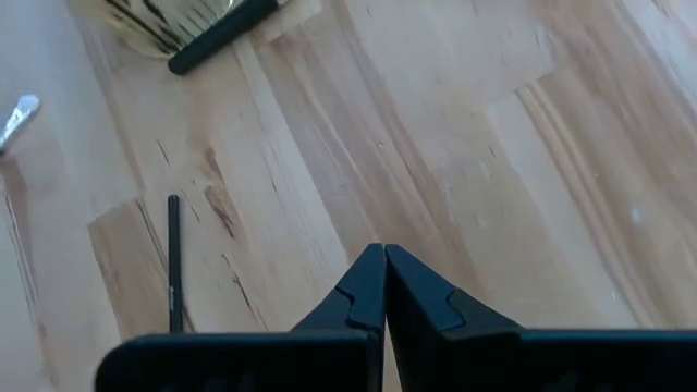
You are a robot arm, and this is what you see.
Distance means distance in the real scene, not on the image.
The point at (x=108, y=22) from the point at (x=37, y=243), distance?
about 5.3 in
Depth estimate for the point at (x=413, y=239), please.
about 6.6 in
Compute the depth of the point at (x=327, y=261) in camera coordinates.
about 6.8 in
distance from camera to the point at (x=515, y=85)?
about 6.5 in
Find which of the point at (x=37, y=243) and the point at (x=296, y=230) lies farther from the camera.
the point at (x=37, y=243)
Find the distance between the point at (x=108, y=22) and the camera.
about 7.1 in
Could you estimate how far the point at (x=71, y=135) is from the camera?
about 8.3 in
